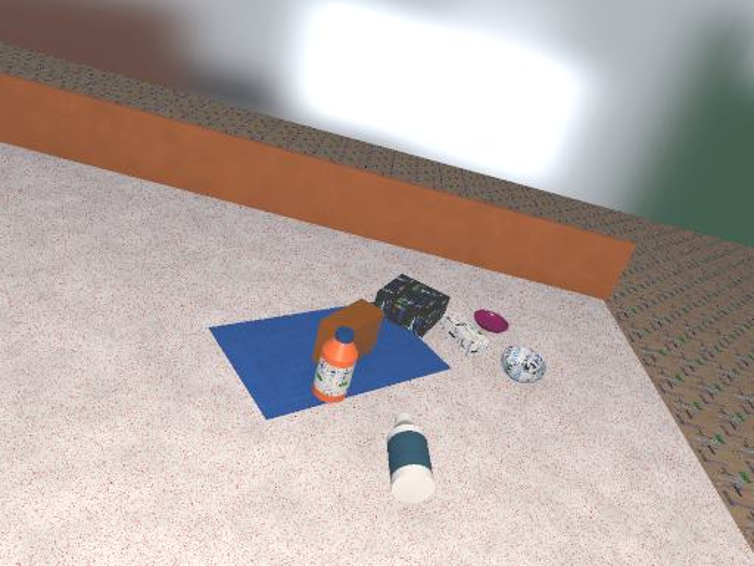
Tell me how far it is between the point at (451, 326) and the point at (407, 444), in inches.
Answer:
16.6 inches.
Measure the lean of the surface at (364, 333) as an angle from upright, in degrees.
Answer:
1°.
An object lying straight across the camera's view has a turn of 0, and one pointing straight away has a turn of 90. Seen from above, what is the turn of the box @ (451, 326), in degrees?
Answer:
60°.
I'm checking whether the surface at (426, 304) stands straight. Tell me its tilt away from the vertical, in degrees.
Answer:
90°.
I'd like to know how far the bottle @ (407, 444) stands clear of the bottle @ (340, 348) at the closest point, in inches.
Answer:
3.8 inches.
